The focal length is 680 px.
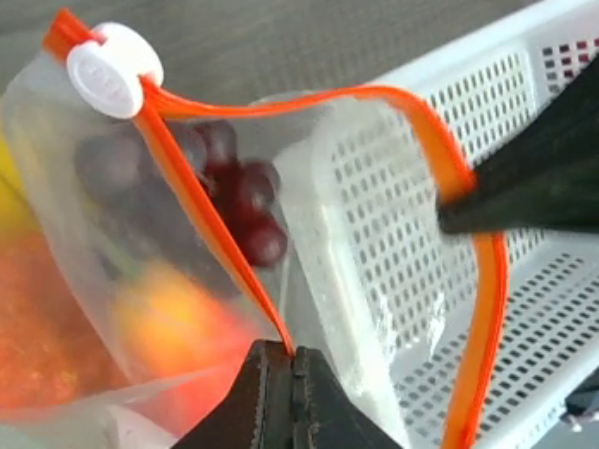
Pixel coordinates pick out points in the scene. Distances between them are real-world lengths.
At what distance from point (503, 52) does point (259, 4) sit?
0.232 meters

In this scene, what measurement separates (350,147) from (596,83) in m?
0.290

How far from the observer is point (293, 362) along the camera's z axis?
0.128 meters

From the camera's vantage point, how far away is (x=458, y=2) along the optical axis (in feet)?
1.728

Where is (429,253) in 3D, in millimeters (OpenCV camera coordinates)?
(102, 23, 528)

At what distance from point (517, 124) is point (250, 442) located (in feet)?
1.767

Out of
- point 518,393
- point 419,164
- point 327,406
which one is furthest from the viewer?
point 419,164

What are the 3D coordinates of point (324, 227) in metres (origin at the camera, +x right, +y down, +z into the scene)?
(0.013, 0.002, 0.339)

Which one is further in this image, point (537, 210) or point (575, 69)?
point (575, 69)

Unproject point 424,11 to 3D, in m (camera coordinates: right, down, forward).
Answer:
(0.092, -0.157, 0.508)

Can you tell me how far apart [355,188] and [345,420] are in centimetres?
38.9

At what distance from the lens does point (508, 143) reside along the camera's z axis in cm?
20.5

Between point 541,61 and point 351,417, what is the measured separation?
531 millimetres

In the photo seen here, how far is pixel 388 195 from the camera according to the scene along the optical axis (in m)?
0.500

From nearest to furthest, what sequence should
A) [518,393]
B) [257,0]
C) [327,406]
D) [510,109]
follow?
[327,406], [257,0], [518,393], [510,109]

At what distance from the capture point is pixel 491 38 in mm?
396

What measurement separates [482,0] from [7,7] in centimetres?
35.7

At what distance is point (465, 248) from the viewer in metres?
0.551

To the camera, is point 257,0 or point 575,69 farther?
point 575,69

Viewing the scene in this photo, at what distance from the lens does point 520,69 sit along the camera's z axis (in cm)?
57.1

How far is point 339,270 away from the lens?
0.346 metres

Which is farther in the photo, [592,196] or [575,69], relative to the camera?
[575,69]

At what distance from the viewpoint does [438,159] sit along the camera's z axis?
21.5cm
